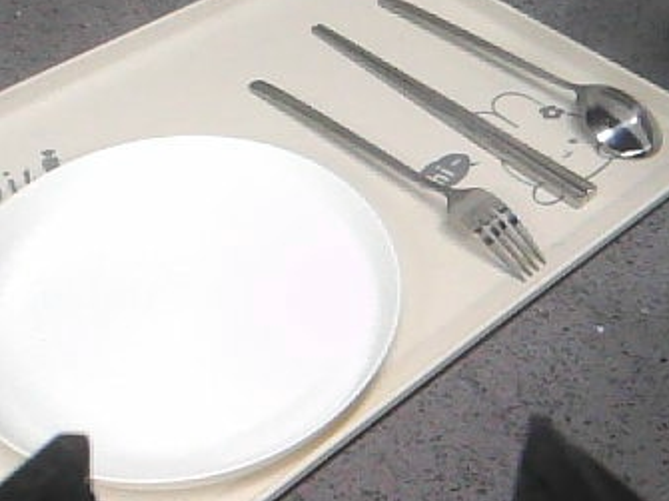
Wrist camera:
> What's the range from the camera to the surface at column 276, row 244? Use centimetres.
Maybe 43.1 centimetres.
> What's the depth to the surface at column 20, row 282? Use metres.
Its depth is about 0.415 metres.
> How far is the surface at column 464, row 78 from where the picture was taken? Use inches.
I'd estimate 20.4 inches.
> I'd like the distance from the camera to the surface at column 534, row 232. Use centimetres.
About 44.1 centimetres from the camera.
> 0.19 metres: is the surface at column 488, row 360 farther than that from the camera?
yep
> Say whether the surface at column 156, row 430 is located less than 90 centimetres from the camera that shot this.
yep
